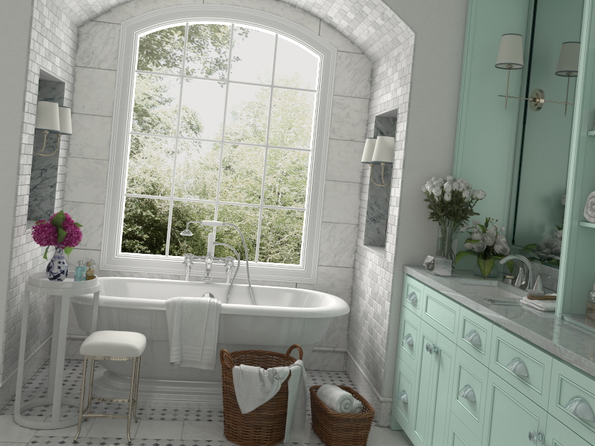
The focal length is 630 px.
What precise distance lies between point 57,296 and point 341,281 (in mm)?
2359

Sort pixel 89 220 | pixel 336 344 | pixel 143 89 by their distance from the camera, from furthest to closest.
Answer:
pixel 143 89
pixel 336 344
pixel 89 220

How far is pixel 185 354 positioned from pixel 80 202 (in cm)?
176

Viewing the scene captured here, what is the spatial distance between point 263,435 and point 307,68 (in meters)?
7.58

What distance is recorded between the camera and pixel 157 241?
10388 millimetres

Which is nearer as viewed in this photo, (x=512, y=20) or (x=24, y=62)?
(x=24, y=62)

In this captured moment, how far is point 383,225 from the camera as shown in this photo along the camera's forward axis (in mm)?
5290

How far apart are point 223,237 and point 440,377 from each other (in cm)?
726

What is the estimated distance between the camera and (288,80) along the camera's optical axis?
34.2 feet

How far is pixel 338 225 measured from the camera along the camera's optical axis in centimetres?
553

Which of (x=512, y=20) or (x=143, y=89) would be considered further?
(x=143, y=89)

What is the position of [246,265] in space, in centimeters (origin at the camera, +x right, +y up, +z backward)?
(-42, -35, -523)

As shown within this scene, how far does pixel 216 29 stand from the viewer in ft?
33.5

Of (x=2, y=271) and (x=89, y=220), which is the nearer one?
(x=2, y=271)

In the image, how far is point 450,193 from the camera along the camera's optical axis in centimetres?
405

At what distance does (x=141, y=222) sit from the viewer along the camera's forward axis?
1034cm

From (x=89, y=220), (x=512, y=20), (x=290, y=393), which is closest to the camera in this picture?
(x=290, y=393)

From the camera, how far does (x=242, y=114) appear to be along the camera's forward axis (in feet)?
34.1

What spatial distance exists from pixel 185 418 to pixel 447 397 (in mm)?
1833

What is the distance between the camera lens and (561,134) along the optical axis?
12.4 feet

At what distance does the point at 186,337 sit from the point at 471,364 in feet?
6.51

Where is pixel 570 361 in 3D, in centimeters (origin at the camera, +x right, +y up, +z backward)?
(99, -50, -228)

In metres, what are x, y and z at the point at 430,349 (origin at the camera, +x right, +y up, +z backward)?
(0.76, -0.72, -3.61)
